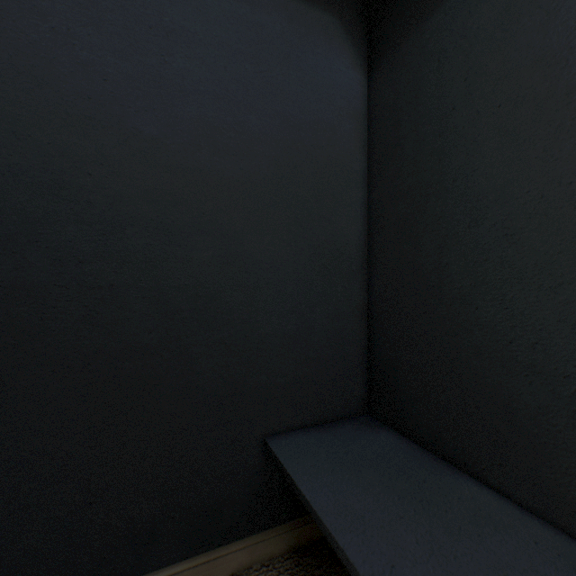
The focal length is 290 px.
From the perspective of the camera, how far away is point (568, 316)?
445 mm

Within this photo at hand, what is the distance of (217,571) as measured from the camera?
0.69 metres

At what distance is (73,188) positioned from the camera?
1.88 ft

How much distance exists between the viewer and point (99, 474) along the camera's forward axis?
59 centimetres

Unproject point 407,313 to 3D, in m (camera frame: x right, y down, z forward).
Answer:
(0.30, 0.07, 0.73)

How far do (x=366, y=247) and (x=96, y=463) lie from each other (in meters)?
0.84

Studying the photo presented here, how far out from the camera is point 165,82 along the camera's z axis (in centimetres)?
64

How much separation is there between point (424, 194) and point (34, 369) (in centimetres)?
90

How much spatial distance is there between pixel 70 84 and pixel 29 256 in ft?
1.15

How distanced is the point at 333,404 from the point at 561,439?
486 millimetres

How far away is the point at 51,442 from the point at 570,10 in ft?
3.79

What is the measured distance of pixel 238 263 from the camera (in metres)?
0.71

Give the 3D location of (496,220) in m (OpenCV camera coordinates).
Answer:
(0.39, -0.13, 0.54)

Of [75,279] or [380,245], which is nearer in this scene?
[75,279]

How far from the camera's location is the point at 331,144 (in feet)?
2.69

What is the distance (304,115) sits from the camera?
785 millimetres

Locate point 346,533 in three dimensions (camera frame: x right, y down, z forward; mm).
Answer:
(91, 383, 450)

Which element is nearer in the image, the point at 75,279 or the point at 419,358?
the point at 75,279

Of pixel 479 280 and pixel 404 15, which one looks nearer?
pixel 479 280

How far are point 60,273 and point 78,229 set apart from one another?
9 cm

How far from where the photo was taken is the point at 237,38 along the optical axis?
2.32 ft
